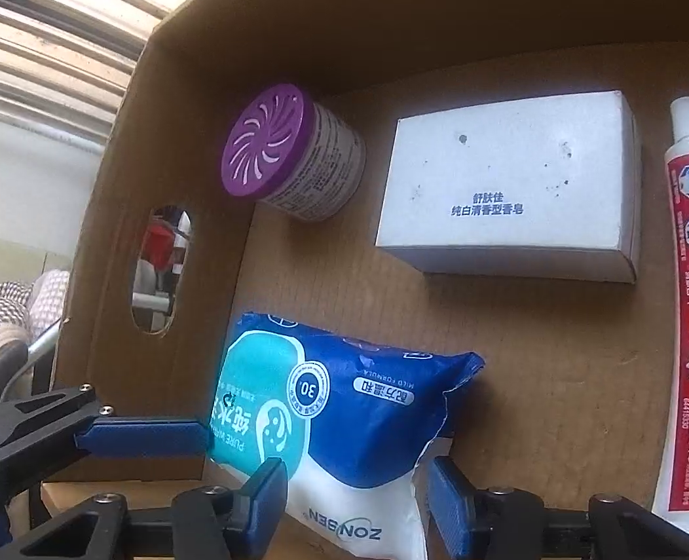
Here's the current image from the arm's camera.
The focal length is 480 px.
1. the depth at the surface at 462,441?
around 7.0 inches
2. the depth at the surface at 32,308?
around 22.6 inches
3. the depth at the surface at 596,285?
around 6.2 inches
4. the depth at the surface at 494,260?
around 6.5 inches
